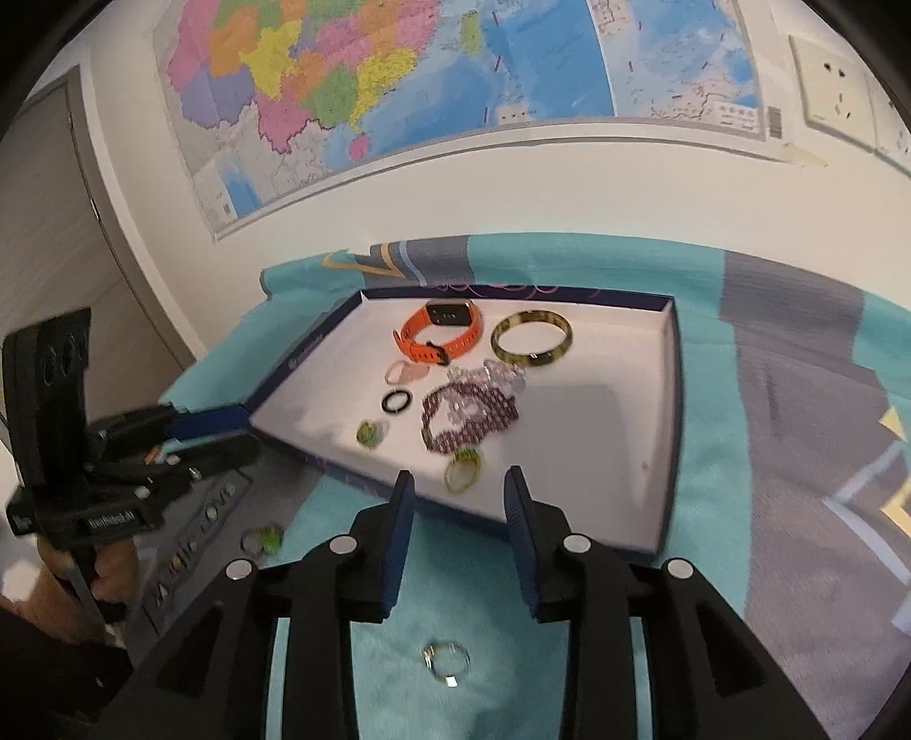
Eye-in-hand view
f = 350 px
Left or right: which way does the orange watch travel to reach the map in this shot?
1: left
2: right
1

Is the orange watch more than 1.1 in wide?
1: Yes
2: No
1

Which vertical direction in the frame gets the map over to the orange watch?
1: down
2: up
1

